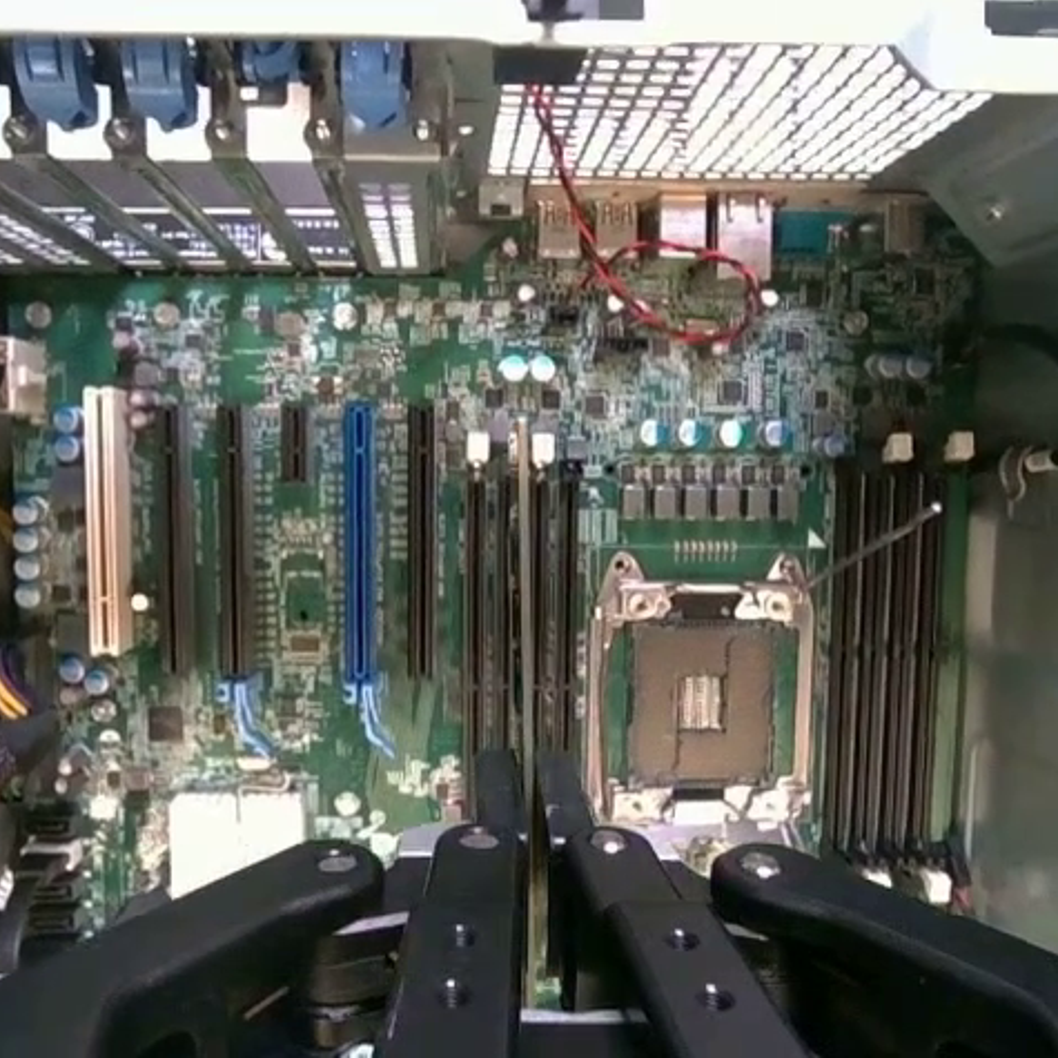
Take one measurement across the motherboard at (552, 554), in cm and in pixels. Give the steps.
Actual size ≈ 32.1 cm
Edge pixels: (16, 604), (965, 516)
Size in the image = √((965 − 16)² + (604 − 516)²) = 953 px
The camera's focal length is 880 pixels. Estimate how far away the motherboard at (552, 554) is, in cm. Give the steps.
Distance = focal length × actual size ÷ size in the image = 880 × 32.1 ÷ 953 = 29.6 cm
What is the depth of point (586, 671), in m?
0.30
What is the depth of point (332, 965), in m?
0.10
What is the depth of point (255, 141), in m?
0.18
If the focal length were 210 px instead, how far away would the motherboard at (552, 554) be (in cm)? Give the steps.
Distance = focal length × actual size ÷ size in the image = 210 × 32.1 ÷ 953 = 7.1 cm
